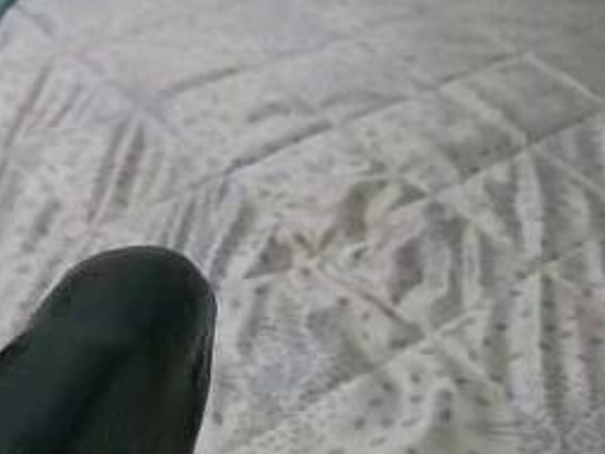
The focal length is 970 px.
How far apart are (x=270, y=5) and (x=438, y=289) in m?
0.360

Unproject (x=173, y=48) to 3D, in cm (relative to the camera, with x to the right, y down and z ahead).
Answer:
(-9.8, -13.9, 77.3)

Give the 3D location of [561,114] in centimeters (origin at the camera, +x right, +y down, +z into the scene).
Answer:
(20.2, -8.9, 73.3)

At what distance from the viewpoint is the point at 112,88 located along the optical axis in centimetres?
72.8

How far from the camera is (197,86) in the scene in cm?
73.5

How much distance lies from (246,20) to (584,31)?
298mm

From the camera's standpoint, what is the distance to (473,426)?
0.501 metres

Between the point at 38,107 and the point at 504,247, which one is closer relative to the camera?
the point at 504,247

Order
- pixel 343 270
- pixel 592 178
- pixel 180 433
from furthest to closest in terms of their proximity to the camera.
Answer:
pixel 592 178 → pixel 343 270 → pixel 180 433

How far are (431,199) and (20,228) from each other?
0.258 m

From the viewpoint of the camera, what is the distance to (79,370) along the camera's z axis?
0.253ft

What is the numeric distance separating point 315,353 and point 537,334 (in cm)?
13.1

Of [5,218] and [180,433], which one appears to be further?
[5,218]

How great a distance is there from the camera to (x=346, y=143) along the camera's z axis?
2.271 feet

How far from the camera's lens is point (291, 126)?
0.704 metres

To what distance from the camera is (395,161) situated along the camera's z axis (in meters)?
0.677

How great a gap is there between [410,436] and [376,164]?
0.235 m

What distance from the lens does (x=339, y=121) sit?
0.710 m

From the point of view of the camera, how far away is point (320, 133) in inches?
27.49

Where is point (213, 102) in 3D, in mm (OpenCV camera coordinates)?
(-63, -91, 720)

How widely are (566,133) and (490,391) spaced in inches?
10.68

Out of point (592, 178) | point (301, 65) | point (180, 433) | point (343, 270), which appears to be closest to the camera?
point (180, 433)

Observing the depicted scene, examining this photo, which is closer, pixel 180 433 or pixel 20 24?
pixel 180 433
